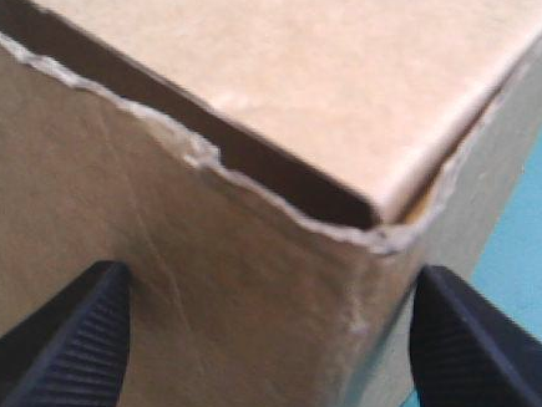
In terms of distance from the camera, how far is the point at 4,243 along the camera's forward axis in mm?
170

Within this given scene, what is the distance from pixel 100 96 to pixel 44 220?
0.178ft

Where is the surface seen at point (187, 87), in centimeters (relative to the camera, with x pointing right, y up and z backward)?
(-1.3, 1.8, -9.2)

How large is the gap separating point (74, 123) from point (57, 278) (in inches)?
2.38

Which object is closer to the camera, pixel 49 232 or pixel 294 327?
pixel 294 327

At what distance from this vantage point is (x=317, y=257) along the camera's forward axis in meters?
0.085

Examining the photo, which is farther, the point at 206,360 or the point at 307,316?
the point at 206,360

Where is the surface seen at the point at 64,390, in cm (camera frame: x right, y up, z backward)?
(-2.9, -2.6, -9.0)

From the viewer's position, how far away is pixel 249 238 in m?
0.092

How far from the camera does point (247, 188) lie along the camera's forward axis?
86 millimetres

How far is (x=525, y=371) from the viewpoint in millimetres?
85

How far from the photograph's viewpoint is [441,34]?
10.4 centimetres

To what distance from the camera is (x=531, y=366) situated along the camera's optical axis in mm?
86

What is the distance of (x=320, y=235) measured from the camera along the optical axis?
82 millimetres

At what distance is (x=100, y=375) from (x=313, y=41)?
6.6 centimetres

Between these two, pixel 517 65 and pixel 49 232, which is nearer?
pixel 517 65

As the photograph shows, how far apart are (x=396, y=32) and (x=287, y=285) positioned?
0.047m

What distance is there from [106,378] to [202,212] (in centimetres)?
3.7

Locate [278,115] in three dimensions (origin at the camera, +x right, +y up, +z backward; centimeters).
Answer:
(0.1, 1.3, -8.9)

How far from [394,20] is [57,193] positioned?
7.6cm

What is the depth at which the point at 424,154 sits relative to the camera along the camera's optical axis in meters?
0.086
